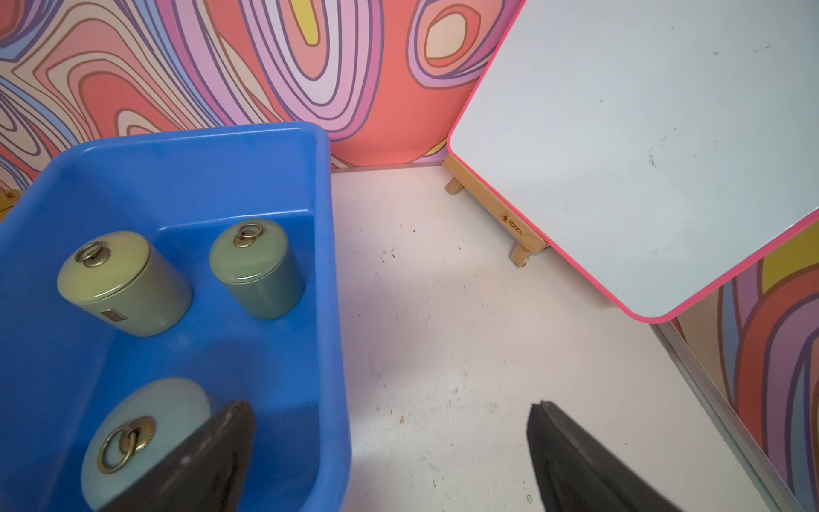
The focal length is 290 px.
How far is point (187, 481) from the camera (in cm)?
6.6
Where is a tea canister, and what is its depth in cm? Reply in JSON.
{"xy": [117, 280], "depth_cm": 27.5}
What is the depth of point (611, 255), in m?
0.317
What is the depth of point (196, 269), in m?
0.391
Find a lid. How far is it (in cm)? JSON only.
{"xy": [115, 254], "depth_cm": 28.5}
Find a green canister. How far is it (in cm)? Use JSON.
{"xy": [254, 265], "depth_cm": 29.0}
